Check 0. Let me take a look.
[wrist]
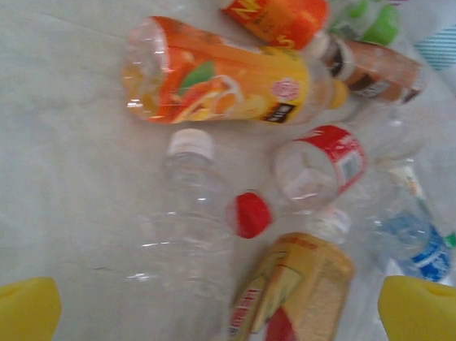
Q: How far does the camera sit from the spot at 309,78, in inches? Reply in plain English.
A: In this image, the depth of the spot at 309,78 is roughly 9.8in.
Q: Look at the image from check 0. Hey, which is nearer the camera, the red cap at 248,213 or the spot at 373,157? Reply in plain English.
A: Comparing how far the red cap at 248,213 and the spot at 373,157 are from the camera, the nearer is the red cap at 248,213.
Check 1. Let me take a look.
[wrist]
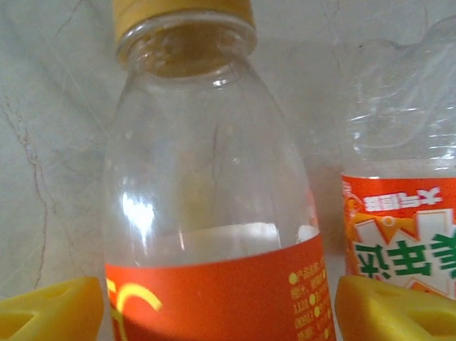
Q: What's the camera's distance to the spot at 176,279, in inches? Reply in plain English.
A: The depth of the spot at 176,279 is 2.7in.
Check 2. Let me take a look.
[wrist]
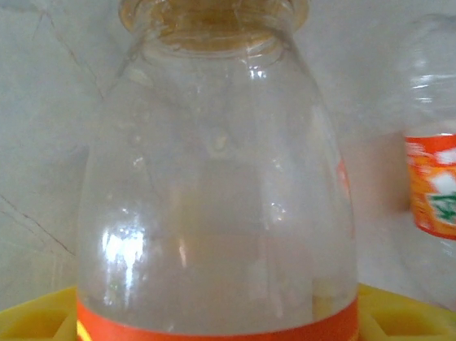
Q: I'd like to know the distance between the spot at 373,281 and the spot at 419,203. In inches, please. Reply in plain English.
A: The straight-line distance between the spot at 373,281 and the spot at 419,203 is 1.7in.
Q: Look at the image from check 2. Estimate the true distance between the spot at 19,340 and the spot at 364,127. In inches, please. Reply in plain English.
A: Measured point to point, the spot at 19,340 and the spot at 364,127 are 5.8in apart.
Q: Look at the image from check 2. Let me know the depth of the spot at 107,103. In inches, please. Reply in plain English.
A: By my estimate, the spot at 107,103 is 4.0in from the camera.
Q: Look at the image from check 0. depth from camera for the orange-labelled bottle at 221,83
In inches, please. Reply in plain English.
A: From where the picture was taken, the orange-labelled bottle at 221,83 is about 7.8in away.
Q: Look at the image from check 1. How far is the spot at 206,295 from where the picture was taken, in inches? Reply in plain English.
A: The distance from the camera to the spot at 206,295 is 2.6in.
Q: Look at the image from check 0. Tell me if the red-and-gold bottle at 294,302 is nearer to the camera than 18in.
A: yes
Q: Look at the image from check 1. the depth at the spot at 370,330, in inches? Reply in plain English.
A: The range from the camera to the spot at 370,330 is 3.0in.
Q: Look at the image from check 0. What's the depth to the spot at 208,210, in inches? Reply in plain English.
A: The distance between the lens and the spot at 208,210 is 7.6in.
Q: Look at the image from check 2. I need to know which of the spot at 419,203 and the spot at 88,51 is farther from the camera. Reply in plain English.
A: Comparing the spot at 88,51 and the spot at 419,203, the more distant object is the spot at 419,203.
